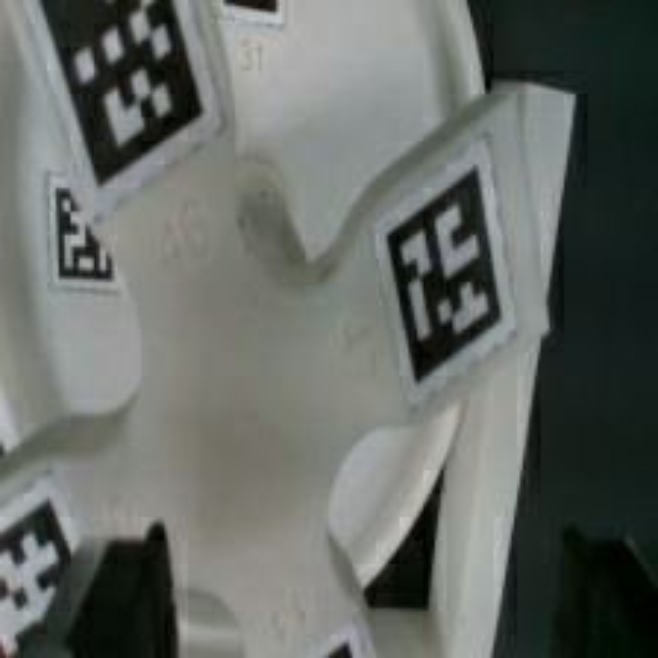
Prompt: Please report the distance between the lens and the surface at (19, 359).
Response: approximately 18 centimeters

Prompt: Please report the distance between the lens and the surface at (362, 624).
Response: approximately 10 centimeters

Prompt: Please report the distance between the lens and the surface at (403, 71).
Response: approximately 19 centimeters

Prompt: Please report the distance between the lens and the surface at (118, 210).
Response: approximately 8 centimeters

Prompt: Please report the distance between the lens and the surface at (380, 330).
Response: approximately 9 centimeters

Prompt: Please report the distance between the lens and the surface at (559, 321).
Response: approximately 23 centimeters

